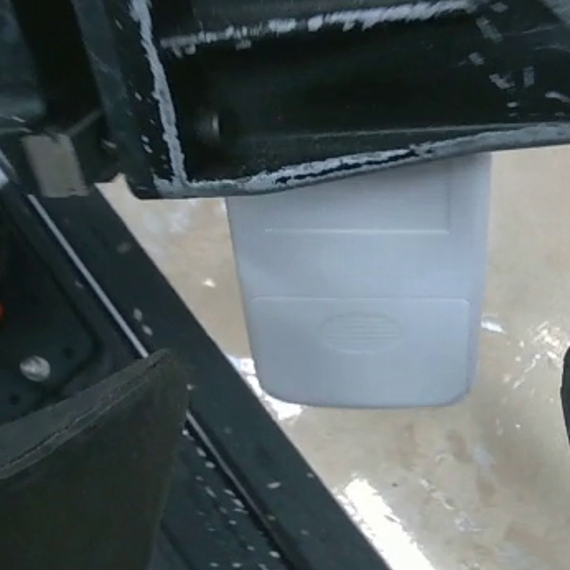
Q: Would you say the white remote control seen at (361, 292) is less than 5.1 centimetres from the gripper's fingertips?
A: yes
